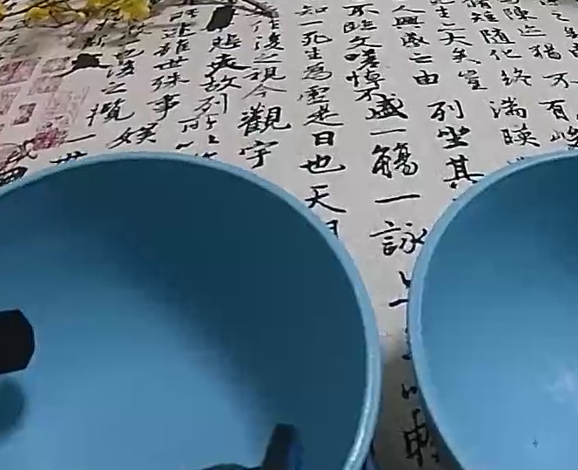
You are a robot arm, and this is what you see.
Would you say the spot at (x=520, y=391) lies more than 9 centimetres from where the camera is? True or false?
True.
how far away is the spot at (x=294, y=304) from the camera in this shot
Roughly 18.2 centimetres.
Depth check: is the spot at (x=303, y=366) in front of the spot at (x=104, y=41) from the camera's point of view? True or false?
True.
